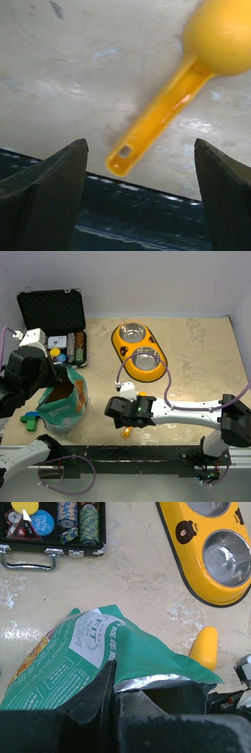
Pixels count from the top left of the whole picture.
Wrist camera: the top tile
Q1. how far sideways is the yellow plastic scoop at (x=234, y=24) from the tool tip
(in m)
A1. right 0.063 m

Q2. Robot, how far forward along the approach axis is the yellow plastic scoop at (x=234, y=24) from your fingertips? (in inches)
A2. 2.9 in

